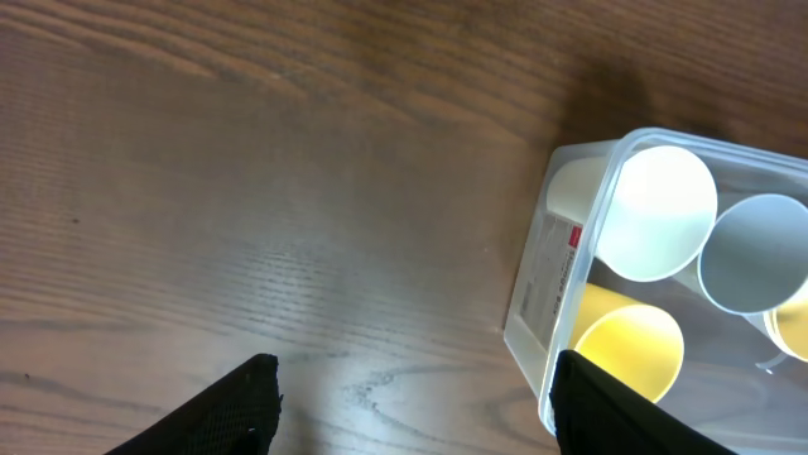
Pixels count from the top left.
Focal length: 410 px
Euclidean distance, fingertips → the white label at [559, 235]? Roughly is fine. Don't use digits. Answer: Nineteen centimetres
Quick one: fingertip distance to the container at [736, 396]? Roughly is fine. Don't use digits. Answer: Forty-four centimetres
